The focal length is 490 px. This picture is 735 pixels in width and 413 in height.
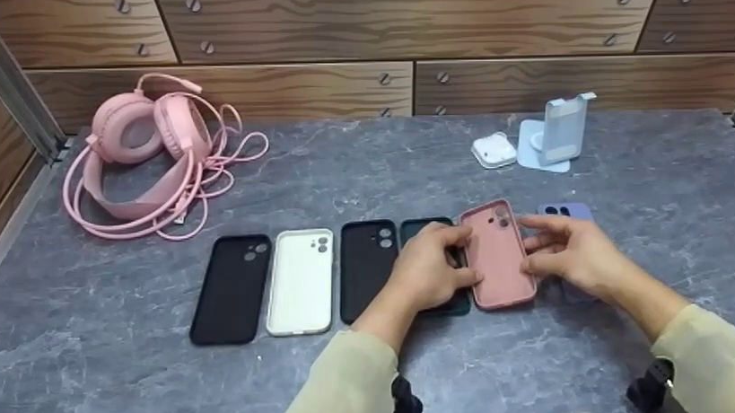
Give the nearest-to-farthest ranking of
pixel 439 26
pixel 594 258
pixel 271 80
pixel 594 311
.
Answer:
pixel 594 258
pixel 594 311
pixel 439 26
pixel 271 80

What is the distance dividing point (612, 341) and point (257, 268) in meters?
0.44

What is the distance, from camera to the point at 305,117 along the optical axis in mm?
847

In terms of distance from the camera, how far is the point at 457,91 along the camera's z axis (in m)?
0.79

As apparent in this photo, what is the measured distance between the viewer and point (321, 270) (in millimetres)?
625

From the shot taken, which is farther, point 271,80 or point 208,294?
point 271,80

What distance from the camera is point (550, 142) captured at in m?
0.71

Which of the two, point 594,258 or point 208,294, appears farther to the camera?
point 208,294

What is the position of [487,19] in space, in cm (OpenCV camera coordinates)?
(17.7, -27.6, 70.6)

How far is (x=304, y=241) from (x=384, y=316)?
215 millimetres

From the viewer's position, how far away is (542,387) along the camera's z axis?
0.51 meters

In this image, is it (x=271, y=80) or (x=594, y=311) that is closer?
(x=594, y=311)

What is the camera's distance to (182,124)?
2.308 feet

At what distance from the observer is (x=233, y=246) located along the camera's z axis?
25.96 inches

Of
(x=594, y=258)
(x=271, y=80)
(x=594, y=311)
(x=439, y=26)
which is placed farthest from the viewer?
(x=271, y=80)

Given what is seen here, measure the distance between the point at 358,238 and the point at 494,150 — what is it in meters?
0.26

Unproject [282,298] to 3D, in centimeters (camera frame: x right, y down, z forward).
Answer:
(-10.2, 11.1, 60.3)

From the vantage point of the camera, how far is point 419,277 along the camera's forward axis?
52.0 cm

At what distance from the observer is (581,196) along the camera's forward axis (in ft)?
2.26

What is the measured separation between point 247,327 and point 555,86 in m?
0.60

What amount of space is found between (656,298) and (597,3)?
454 millimetres

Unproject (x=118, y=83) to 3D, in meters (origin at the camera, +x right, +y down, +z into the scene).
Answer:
(-0.379, -0.188, 0.788)

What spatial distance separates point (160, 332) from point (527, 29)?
2.116 ft
